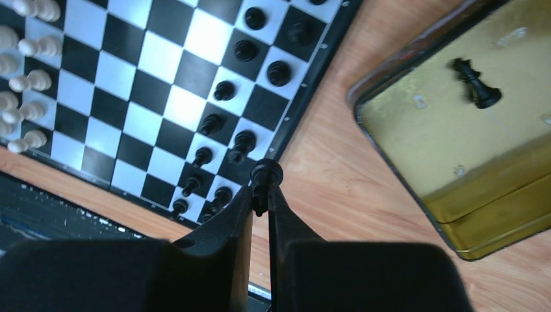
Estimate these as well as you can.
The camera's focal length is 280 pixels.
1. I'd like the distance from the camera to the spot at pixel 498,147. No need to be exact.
About 0.24 m.
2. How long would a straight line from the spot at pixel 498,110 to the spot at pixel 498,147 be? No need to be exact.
~0.03 m
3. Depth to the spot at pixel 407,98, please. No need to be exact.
The spot at pixel 407,98 sits about 0.23 m away.
